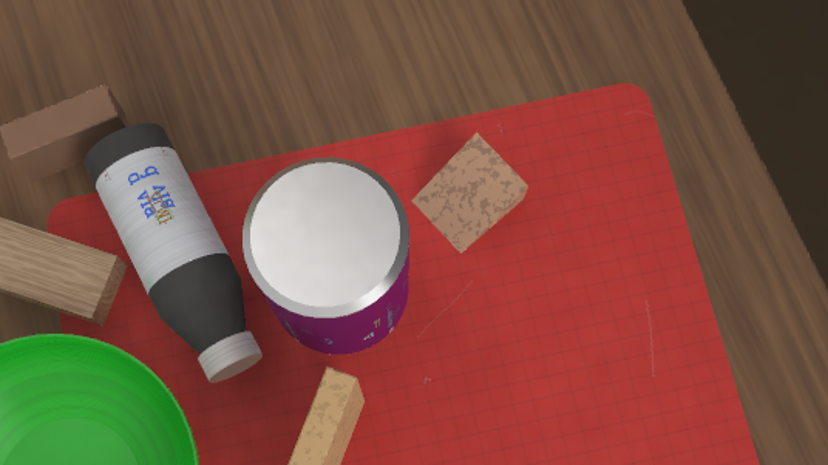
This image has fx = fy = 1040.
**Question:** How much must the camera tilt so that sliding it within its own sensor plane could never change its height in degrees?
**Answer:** 16

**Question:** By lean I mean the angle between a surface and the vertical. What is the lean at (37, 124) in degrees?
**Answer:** 90

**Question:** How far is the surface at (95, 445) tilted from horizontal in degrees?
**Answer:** 0

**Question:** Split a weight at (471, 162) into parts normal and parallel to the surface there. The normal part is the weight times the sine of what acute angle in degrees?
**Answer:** 63

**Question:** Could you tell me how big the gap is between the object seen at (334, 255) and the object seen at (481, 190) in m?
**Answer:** 0.025

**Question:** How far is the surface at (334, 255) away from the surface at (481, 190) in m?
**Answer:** 0.134

